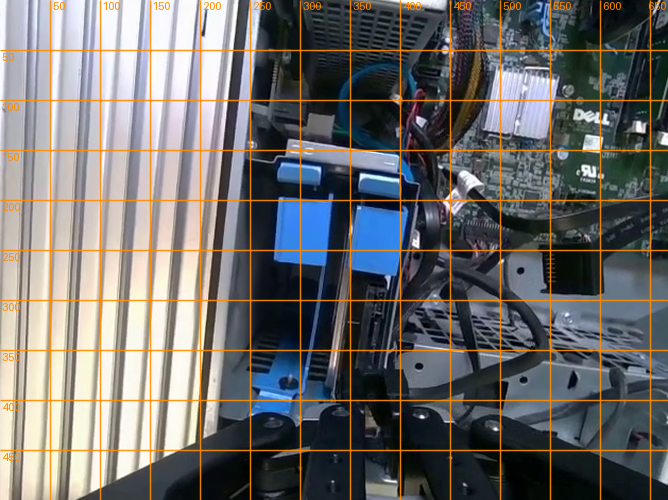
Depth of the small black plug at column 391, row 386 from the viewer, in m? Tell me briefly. Roughly 0.137 m.
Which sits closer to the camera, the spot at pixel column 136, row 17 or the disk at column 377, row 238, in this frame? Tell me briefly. The disk at column 377, row 238.
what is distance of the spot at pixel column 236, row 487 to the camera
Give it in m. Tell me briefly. Around 0.100 m.
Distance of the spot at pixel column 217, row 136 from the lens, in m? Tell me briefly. Around 0.316 m.
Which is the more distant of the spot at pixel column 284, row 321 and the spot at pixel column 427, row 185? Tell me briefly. That would be the spot at pixel column 284, row 321.
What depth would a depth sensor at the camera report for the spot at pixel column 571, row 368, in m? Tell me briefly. Roughly 0.235 m.
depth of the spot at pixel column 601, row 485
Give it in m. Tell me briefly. 0.081 m from the camera.
